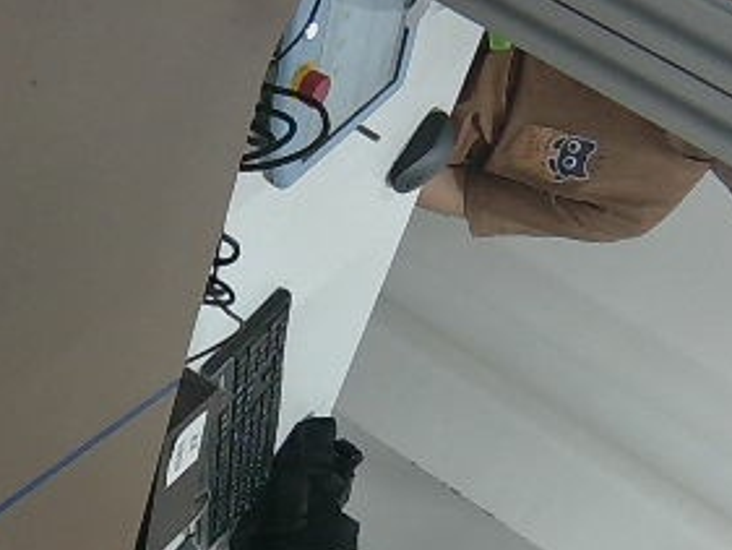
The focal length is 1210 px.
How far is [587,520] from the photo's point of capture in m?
2.492

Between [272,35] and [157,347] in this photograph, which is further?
[157,347]

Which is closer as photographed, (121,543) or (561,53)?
(561,53)

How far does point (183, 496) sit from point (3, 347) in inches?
21.95

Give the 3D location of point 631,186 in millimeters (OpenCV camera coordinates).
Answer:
(374, -123, 1750)

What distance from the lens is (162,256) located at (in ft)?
2.503

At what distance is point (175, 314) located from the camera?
830 mm

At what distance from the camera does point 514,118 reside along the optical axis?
1698 mm

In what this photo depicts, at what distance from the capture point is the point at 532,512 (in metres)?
2.471

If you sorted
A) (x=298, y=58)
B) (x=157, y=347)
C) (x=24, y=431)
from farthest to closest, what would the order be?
(x=298, y=58), (x=157, y=347), (x=24, y=431)

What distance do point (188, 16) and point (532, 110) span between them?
109.5 centimetres

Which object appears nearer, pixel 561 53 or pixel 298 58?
pixel 561 53

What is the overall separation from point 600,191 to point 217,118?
1110 mm

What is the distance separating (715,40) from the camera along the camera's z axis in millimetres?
595

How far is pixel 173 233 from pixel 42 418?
141mm

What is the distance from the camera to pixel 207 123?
2.359ft

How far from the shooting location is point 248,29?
70.3 centimetres

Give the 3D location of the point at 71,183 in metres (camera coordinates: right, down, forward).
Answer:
(-0.152, -0.047, 0.626)

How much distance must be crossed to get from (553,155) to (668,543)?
1127 mm

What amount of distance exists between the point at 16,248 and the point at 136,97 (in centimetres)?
10.1

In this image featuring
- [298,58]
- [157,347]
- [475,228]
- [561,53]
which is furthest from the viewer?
[475,228]

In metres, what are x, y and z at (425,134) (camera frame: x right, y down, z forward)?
(0.068, -0.160, 1.417)

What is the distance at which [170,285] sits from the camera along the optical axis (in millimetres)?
799
